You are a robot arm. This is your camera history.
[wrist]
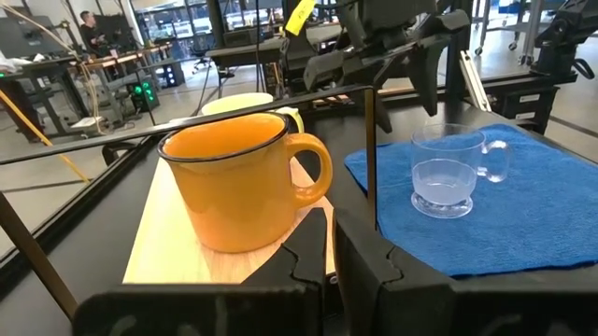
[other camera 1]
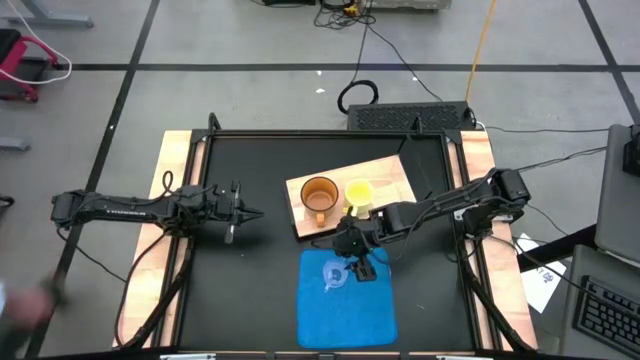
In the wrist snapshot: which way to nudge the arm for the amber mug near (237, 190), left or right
Left, that's it.

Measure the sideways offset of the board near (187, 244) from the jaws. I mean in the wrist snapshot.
Roughly 115 millimetres left for the board near (187, 244).

